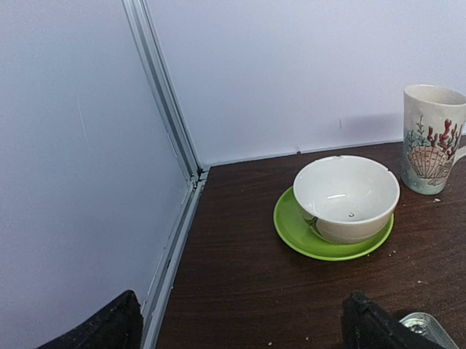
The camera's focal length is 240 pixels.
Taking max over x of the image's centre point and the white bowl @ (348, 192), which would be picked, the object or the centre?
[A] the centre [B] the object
[B] the object
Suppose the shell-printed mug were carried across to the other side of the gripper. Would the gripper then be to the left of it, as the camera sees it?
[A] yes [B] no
[B] no
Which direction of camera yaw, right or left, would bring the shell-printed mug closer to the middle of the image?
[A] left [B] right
[B] right
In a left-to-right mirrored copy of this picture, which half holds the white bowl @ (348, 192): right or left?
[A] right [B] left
[B] left
